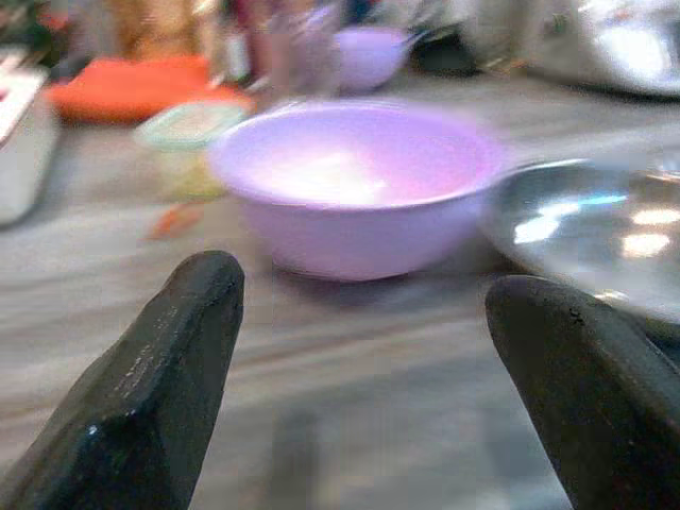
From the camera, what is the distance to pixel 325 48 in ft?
1.18

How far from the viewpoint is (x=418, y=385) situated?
0.16m

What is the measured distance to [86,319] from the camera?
19.1 cm

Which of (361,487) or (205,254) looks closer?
(205,254)

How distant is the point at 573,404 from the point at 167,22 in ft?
2.04

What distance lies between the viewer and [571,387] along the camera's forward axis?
2.89 inches

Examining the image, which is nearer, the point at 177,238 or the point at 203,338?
the point at 203,338

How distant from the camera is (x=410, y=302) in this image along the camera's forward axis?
0.20 meters

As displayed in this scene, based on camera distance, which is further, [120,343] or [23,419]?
[23,419]

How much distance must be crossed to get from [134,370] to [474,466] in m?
0.12

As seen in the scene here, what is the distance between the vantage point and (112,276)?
21.6cm

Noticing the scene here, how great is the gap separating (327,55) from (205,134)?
142 millimetres

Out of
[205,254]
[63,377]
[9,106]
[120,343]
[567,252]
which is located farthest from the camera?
[9,106]

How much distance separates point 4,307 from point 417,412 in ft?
0.61

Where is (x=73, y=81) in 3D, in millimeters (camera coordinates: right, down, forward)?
(-266, -170, 423)

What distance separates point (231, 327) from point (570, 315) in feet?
0.22

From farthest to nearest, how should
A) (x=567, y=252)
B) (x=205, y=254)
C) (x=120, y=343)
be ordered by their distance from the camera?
(x=567, y=252) → (x=205, y=254) → (x=120, y=343)

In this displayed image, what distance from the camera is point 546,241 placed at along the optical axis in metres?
0.22

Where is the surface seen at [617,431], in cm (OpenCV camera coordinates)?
(4.0, 2.6, 6.3)

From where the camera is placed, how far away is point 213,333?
0.257 feet

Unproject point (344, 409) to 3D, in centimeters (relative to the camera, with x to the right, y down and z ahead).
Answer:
(0.0, 5.5, 15.4)

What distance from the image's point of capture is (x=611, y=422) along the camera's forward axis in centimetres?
6.4

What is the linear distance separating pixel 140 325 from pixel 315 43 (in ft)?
1.12
